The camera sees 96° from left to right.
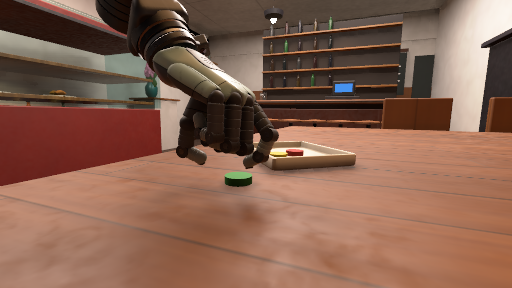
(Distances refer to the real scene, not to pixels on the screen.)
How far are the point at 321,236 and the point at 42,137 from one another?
321.9 cm

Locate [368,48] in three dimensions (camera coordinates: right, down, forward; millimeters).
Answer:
(2073, -1760, 4302)

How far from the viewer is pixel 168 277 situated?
0.128 m

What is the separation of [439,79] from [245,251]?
22.369 ft

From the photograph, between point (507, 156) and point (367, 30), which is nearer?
point (507, 156)

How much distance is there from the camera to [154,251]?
0.151 m

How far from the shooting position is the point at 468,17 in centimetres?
416.8

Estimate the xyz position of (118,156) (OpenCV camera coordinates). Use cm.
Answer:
(-193.1, 17.6, 327.9)

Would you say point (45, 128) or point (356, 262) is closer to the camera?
point (356, 262)

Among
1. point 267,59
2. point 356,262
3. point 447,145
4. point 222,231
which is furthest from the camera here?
point 267,59

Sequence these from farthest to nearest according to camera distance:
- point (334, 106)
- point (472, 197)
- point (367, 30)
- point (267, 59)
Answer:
point (267, 59), point (367, 30), point (334, 106), point (472, 197)

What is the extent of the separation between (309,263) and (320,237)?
34 mm

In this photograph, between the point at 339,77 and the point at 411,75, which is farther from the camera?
the point at 411,75

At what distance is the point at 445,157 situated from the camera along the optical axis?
1.672 ft

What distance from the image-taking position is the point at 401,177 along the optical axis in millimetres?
340

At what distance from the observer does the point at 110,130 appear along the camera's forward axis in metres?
3.145

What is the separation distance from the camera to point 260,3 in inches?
215.72

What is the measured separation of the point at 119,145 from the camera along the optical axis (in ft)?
10.775

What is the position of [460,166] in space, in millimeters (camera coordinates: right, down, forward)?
(368, 40, 420)

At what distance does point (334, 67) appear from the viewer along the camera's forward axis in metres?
4.588

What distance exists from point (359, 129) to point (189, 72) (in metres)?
1.437

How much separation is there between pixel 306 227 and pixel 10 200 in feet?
0.954

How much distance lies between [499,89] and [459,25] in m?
3.297
